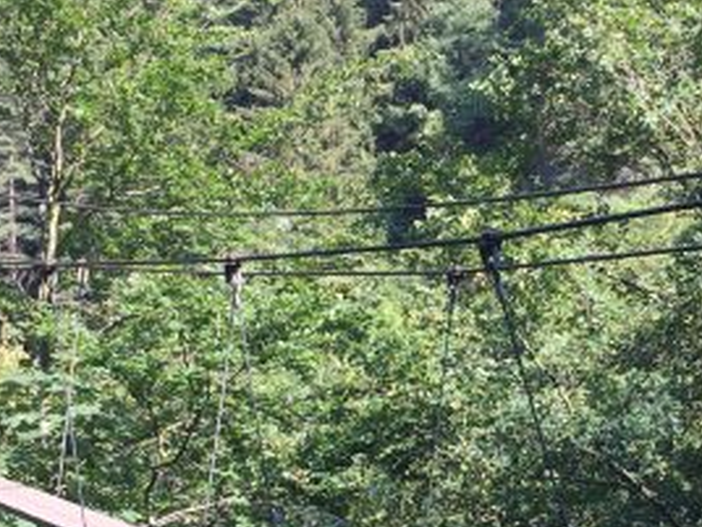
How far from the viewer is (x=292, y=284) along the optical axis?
8322 mm

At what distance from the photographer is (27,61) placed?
10987 mm

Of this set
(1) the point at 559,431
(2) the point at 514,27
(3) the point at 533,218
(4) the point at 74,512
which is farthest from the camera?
(2) the point at 514,27

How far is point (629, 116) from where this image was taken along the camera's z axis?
766 cm

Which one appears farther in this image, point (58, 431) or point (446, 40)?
point (446, 40)

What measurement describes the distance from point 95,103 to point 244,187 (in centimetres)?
190

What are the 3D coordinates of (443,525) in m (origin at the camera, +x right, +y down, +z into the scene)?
(0.48, 1.35, 7.11)

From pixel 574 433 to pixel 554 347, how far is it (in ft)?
2.39

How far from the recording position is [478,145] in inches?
1004

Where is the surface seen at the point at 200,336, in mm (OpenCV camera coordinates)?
(-802, 397, 7598)

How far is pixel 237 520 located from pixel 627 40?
11.7ft

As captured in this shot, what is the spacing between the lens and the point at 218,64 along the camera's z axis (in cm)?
1184

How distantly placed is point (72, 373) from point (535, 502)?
236 cm

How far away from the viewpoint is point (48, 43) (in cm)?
1085

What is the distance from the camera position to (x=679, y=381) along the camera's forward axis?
675 centimetres

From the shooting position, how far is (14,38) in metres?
10.9

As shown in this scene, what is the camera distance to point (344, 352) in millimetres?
8500

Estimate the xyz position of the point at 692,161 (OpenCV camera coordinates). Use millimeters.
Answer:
(1871, -561, 7467)

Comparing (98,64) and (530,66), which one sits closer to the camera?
(530,66)

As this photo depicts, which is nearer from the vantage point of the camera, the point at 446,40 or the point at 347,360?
the point at 347,360

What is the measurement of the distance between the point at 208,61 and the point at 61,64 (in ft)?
4.22

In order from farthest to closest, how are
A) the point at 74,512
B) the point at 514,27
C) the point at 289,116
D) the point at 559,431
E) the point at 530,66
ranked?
1. the point at 514,27
2. the point at 289,116
3. the point at 530,66
4. the point at 559,431
5. the point at 74,512

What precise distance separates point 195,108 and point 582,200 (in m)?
3.24
